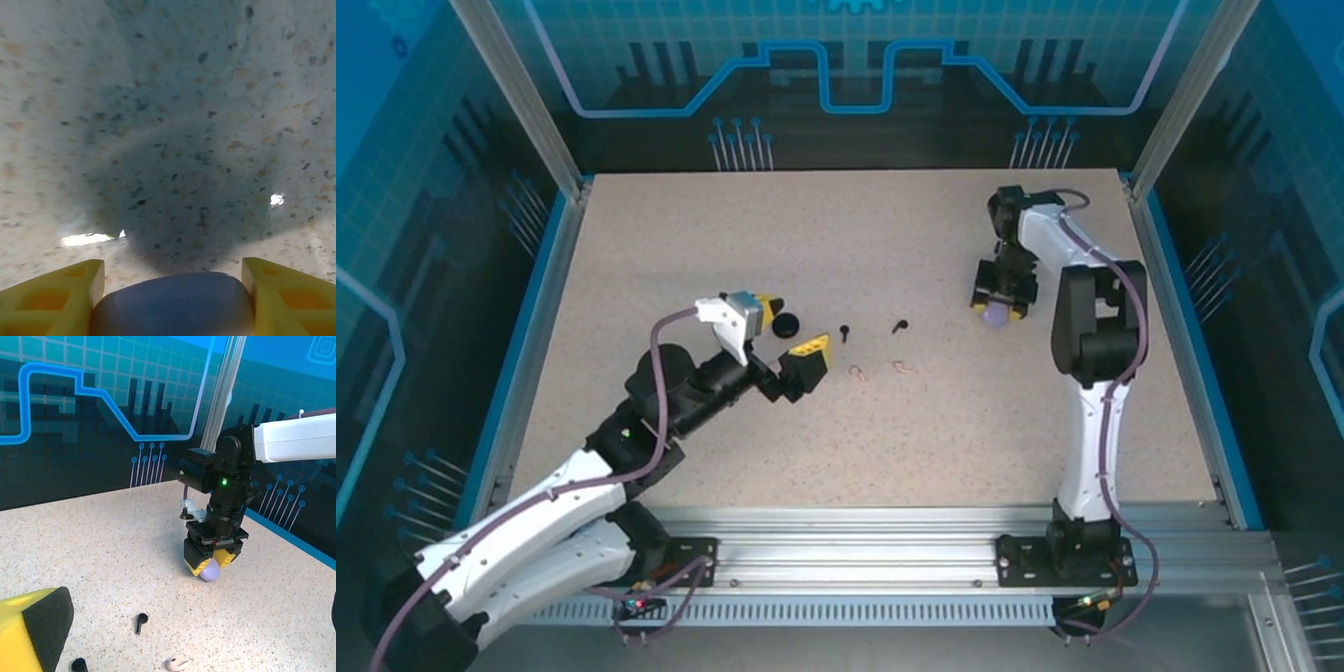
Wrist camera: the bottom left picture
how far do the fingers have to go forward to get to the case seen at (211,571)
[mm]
about 330 mm
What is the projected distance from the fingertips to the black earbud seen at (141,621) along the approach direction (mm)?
about 211 mm
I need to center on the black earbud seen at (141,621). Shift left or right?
left
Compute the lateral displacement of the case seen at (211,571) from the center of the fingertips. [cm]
1.7 cm right
